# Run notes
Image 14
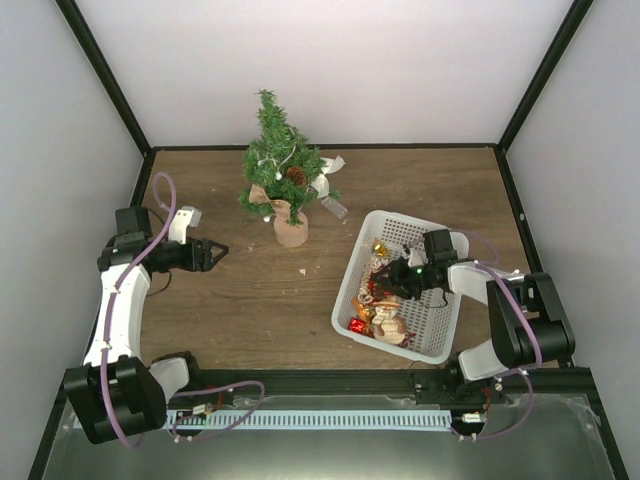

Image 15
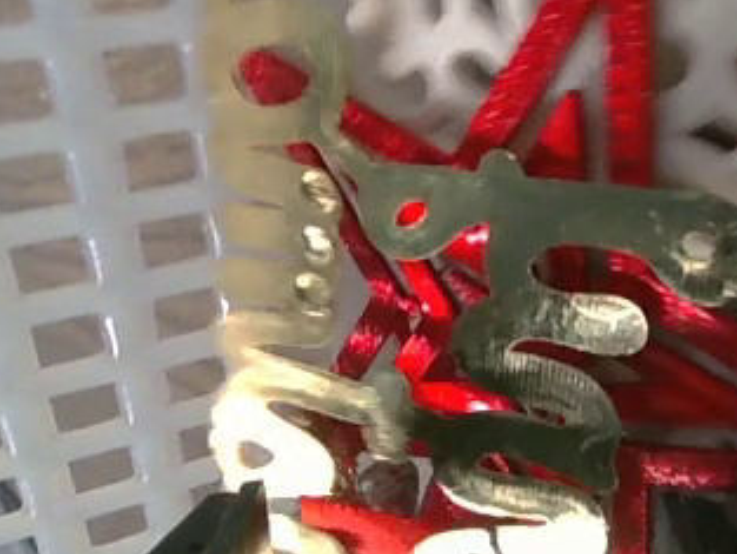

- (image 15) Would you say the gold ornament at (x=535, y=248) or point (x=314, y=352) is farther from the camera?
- Point (x=314, y=352).
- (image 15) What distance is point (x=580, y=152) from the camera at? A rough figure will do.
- 85 mm.
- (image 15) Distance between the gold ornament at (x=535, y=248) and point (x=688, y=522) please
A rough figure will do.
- 29 mm.
